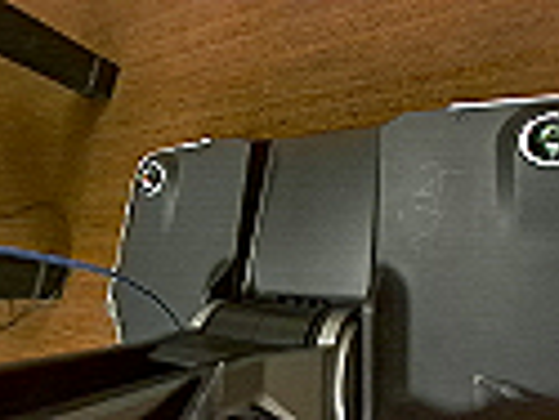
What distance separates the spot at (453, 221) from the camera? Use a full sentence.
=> The estimated depth of the spot at (453, 221) from the camera is 42.6 cm.
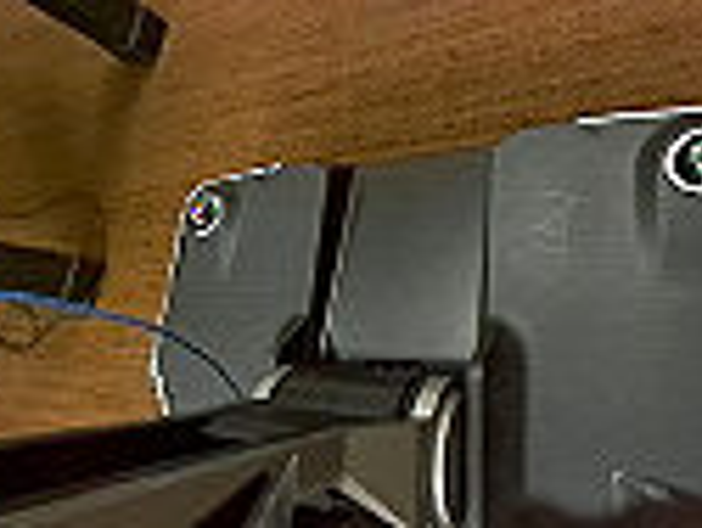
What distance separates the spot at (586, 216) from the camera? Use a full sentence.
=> The estimated depth of the spot at (586, 216) from the camera is 42.8 cm.
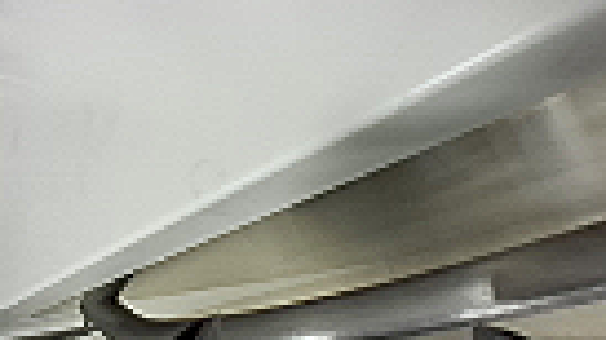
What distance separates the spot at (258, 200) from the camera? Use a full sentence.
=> The estimated depth of the spot at (258, 200) from the camera is 15.4 cm.
